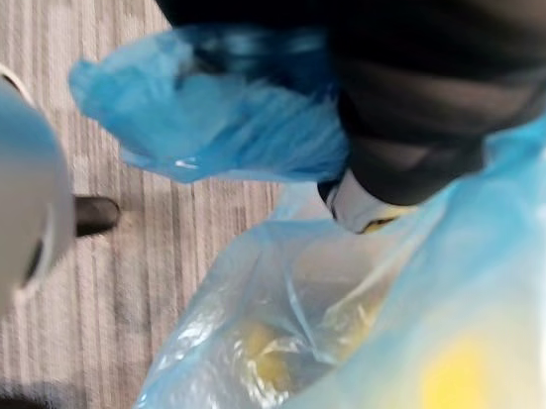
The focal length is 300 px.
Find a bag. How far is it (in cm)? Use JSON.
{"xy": [200, 102], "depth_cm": 7.7}
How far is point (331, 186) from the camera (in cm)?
9.9
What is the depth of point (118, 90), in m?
0.062
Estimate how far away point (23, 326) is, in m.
0.480
